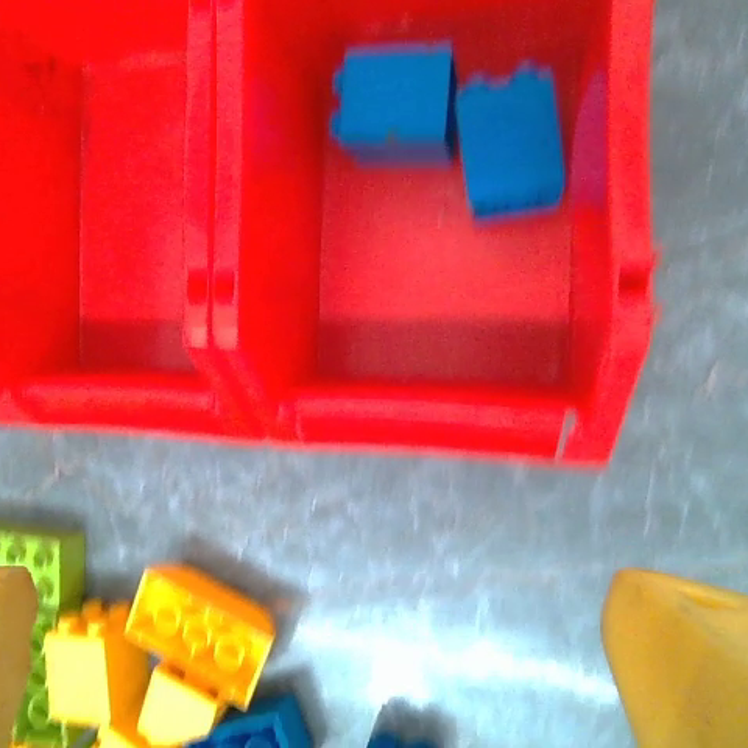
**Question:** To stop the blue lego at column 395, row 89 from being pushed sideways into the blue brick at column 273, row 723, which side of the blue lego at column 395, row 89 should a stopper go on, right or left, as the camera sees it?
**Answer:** left

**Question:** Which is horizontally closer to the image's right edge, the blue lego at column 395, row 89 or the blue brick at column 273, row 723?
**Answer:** the blue lego

